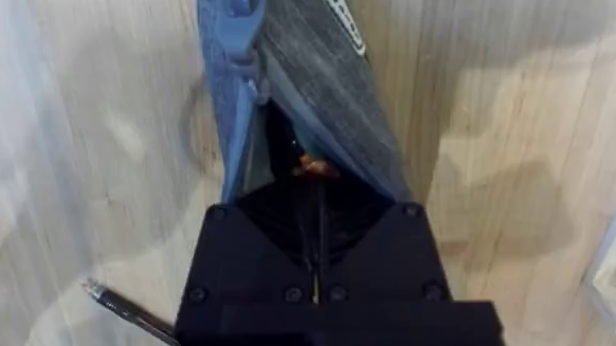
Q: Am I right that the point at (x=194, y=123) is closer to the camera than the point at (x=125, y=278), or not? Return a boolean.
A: True
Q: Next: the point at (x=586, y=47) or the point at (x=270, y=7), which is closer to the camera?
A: The nearer one is the point at (x=270, y=7).
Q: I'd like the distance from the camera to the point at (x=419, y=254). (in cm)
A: I'd estimate 13.8 cm.
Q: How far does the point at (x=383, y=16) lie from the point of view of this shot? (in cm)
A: Depth: 21.2 cm.
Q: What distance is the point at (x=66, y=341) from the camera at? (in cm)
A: 36.2 cm from the camera.
